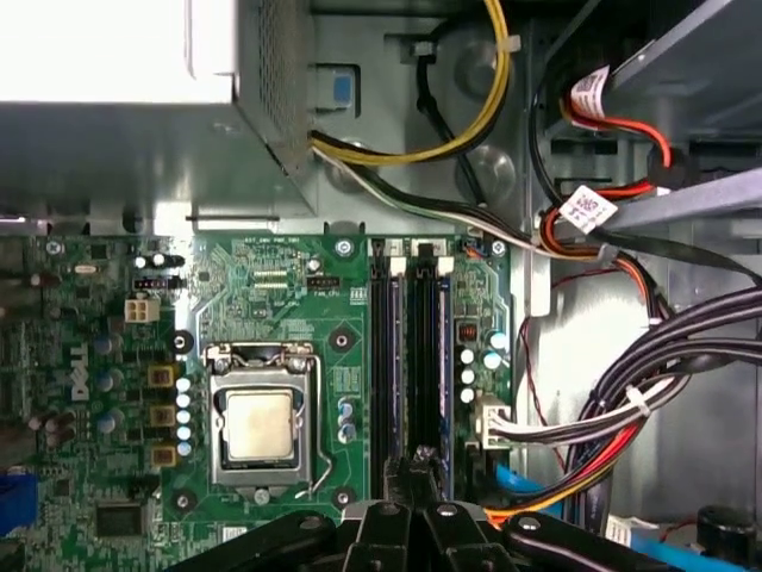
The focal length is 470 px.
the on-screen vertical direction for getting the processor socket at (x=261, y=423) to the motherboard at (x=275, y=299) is up
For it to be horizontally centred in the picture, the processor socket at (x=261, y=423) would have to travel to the right.
